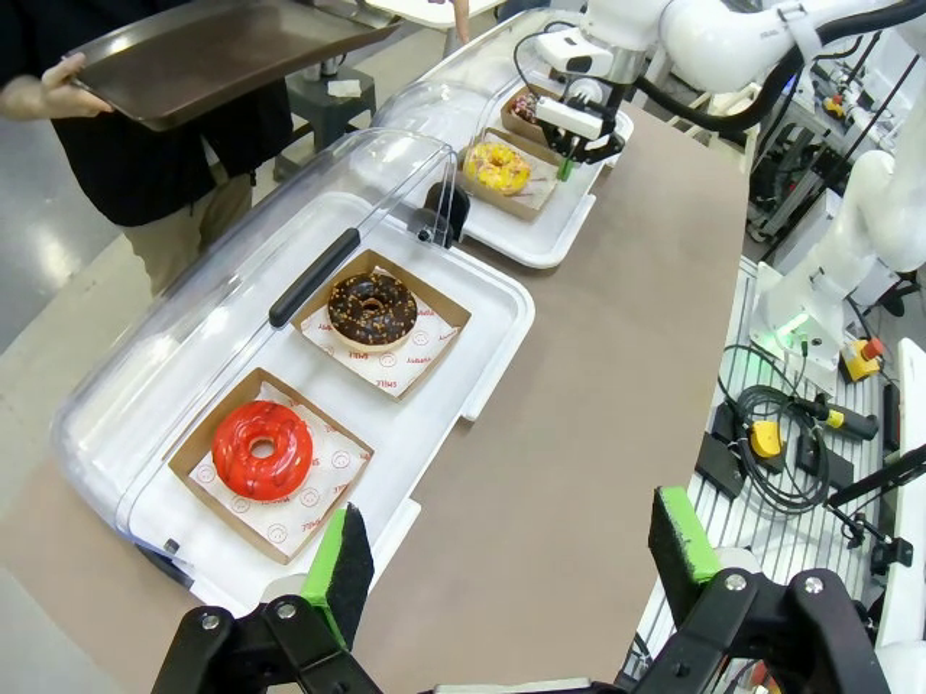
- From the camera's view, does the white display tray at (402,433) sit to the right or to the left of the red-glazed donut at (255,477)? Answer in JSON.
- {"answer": "right"}
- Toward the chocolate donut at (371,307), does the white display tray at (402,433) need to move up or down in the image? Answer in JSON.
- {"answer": "up"}
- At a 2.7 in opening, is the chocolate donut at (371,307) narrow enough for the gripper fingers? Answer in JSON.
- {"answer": false}
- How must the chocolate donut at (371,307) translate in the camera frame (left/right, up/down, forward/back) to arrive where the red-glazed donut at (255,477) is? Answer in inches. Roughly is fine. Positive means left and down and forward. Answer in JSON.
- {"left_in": 3, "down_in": 6, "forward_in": -4}
